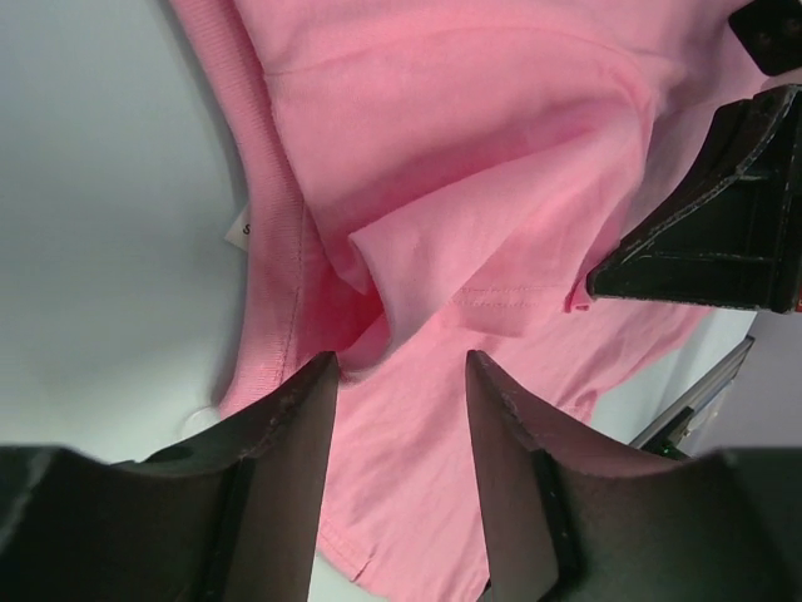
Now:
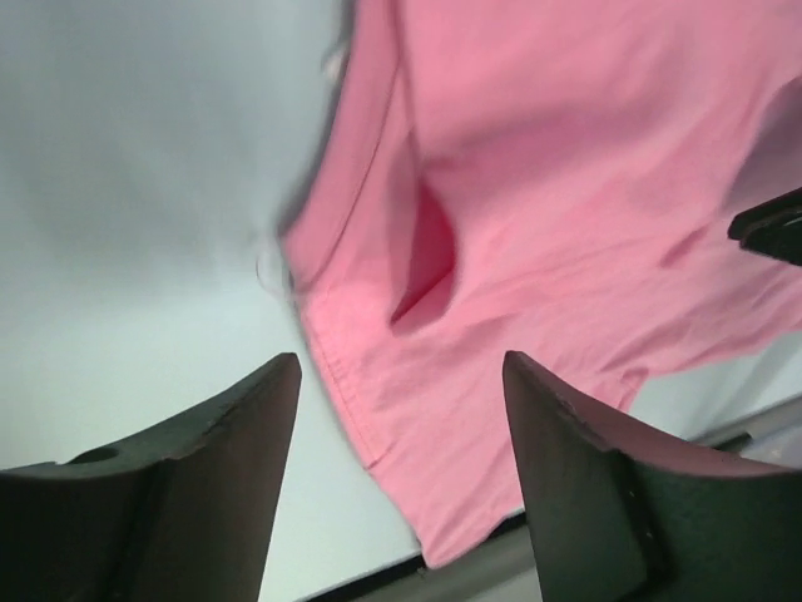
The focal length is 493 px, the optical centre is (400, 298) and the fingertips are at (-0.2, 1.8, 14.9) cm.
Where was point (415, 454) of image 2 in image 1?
[398, 548]
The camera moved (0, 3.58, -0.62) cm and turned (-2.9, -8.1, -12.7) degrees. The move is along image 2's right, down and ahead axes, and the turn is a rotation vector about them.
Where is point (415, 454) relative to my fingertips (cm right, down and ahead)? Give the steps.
Same point in image 1: (398, 548)
Lens distortion: small
Corrected for the turn = (398, 548) rotated by (2.9, 8.1, 12.7) degrees = (415, 519)
Shift in y = 519 - 454 = 65 px
Pixels from centre = 519 - 298 = 221 px
Depth = (focal length · move down - pixels from centre · move ahead) / shift = (493 · 3.58 - 221 · (-0.62)) / 65 = (1764.94 - (-137.02)) / 65 = 1901.96 / 65 = 29.3 cm
Right of the camera = (x - centre x) · depth / focal length = (415 - 400) · 29.3 / 493 = 0.9 cm
Down from the camera = (y - centre y) · depth / focal length = (454 - 298) · 29.3 / 493 = 9.3 cm
From the fingertips = (right, down, depth) - fingertips = (0.9, 9.3, 29.3) - (-0.2, 1.8, 14.9) = (1.1, 7.5, 14.4) cm
Is that point where the fingertips would close? no
